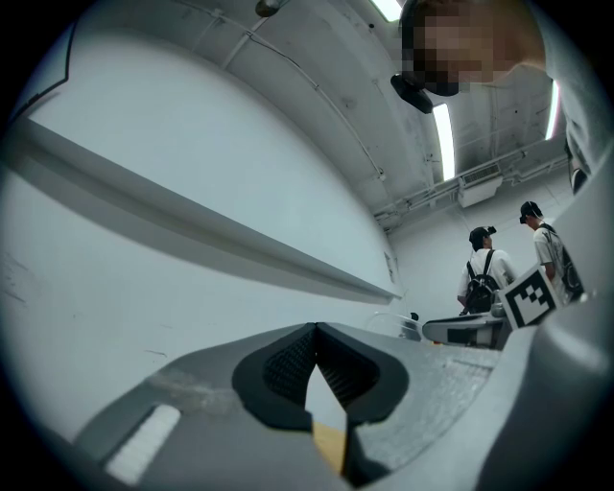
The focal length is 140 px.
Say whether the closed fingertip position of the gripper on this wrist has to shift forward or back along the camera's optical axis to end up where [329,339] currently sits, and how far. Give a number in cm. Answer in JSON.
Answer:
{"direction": "back", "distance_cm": 2.5}

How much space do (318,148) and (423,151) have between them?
5.429ft

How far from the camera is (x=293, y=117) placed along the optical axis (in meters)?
1.298

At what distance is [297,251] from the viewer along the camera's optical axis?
70.1 centimetres

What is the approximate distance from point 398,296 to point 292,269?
7.338 ft

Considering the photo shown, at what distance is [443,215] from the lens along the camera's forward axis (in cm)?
237.9

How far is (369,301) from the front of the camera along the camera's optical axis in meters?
1.542

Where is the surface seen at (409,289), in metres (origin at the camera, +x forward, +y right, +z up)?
(2.472, 1.937, -0.800)

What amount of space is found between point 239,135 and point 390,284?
237.9 centimetres

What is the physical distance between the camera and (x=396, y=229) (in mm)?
3037

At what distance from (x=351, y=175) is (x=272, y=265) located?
188.3 centimetres

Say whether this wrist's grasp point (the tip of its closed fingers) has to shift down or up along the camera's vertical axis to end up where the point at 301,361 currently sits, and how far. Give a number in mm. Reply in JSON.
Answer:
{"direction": "down", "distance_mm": 23}

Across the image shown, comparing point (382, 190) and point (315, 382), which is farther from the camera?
point (382, 190)

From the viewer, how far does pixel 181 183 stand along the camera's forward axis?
357 mm

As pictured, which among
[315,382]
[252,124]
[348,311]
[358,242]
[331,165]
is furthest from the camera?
[331,165]

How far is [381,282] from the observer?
62.35 inches

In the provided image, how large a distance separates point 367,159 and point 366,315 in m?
1.882

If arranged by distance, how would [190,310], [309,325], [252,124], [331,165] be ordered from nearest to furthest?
1. [309,325]
2. [190,310]
3. [252,124]
4. [331,165]

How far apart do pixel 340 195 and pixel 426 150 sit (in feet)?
5.880

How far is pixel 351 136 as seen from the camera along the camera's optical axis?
1.479 meters

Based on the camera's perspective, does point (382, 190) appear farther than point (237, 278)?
Yes

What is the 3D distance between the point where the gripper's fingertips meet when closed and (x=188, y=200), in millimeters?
524

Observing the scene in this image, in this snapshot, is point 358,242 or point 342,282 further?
point 358,242

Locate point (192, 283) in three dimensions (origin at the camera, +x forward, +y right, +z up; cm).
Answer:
(42.8, -42.5, -12.6)

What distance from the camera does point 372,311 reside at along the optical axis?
1.527m

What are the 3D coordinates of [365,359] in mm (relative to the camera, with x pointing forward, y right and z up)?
(59, 27, -55)

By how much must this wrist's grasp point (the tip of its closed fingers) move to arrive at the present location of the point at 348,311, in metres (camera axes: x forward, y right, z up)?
(1.038, 0.315, -0.478)
